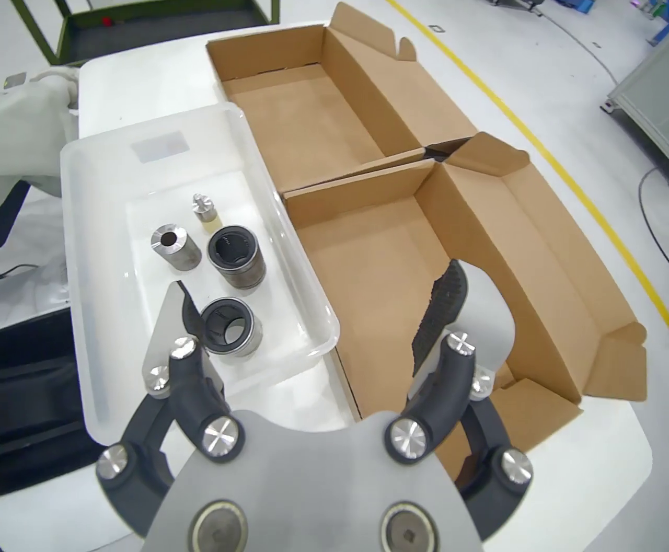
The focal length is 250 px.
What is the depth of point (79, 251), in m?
0.223
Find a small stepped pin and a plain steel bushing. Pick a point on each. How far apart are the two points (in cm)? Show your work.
Small stepped pin: pixel (204, 208), depth ≈ 28.9 cm
Plain steel bushing: pixel (176, 245), depth ≈ 26.4 cm
Difference across the image ≈ 4.9 cm
Depth difference = 28.9 - 26.4 = 2.5 cm
Total distance = √(difference across the image² + depth difference²) = √(4.9² + 2.5²) = 5.5 cm
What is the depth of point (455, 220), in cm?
33.0
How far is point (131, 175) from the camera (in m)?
0.302
